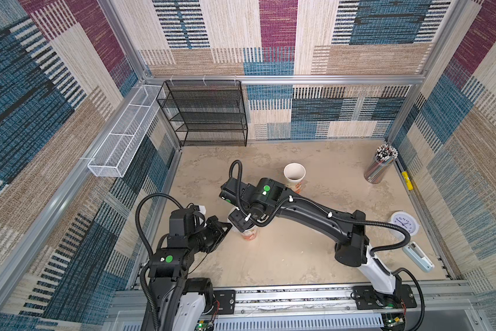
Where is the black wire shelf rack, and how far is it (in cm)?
(201, 113), 112.5 cm
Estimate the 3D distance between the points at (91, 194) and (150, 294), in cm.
42.4
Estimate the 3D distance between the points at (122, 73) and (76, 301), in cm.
75.9
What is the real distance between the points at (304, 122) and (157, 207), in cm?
84.2
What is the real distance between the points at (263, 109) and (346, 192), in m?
0.569
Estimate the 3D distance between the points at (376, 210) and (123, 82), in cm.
114.6
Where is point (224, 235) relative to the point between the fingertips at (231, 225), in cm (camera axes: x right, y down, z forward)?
-0.4, 0.7, -7.9
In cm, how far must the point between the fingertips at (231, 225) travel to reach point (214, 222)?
10.6
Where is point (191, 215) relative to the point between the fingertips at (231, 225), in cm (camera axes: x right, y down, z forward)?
-7.0, -7.5, -17.0
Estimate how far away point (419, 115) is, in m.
1.020
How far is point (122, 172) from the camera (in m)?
0.683
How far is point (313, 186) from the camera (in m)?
1.045
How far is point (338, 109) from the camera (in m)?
1.131
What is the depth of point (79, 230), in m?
0.644
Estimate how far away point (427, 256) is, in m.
0.821
